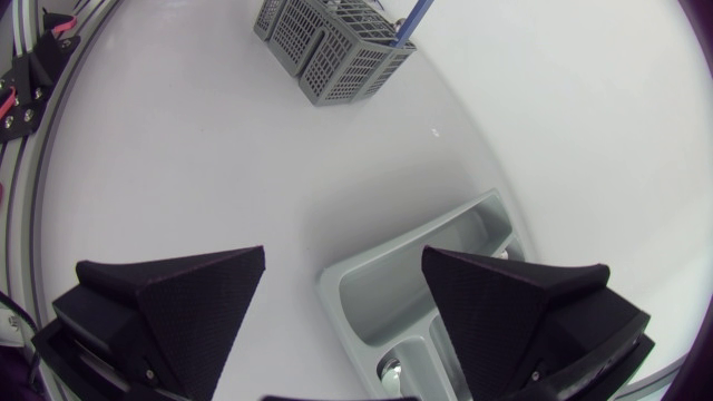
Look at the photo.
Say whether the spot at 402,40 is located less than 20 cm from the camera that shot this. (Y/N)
N
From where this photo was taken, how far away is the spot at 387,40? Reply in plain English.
It's 30.0 cm away.
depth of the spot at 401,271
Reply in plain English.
It's about 27.4 cm away.
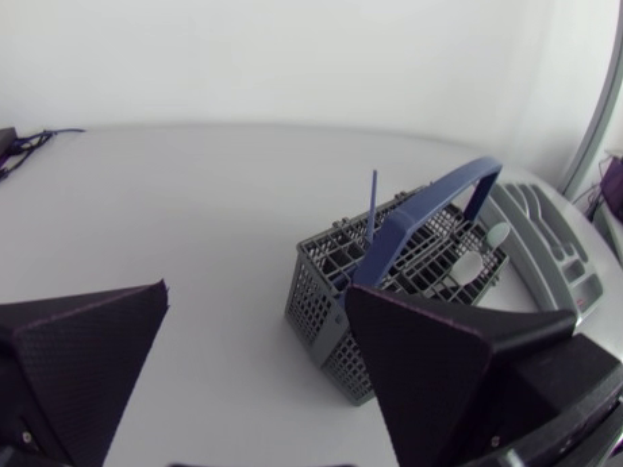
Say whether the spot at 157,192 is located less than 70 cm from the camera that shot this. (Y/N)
Y
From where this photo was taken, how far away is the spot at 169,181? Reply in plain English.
It's 48.1 cm away.
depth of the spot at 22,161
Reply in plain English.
It's about 43.2 cm away.
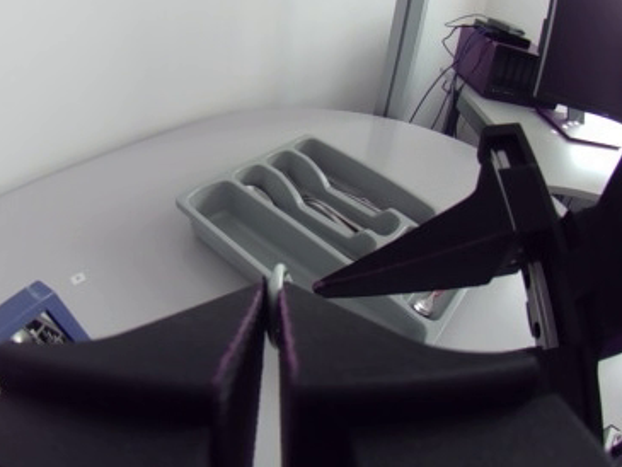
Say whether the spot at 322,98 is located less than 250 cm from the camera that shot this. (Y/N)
Y
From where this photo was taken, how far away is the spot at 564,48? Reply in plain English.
It's 84.6 cm away.
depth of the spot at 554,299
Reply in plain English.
It's about 11.7 cm away.
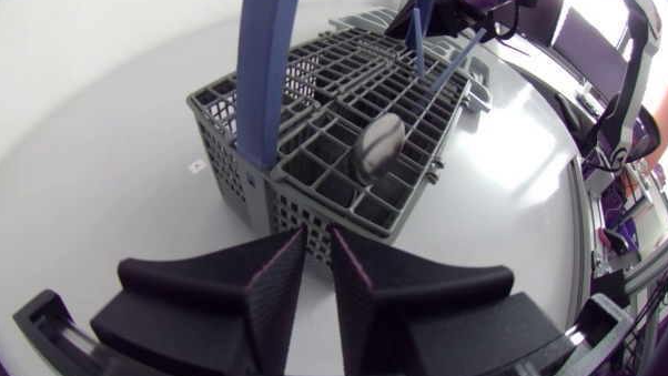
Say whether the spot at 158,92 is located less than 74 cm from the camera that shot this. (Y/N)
Y
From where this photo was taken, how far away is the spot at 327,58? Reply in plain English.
It's 19.2 cm away.
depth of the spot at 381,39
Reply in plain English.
It's about 23.2 cm away.
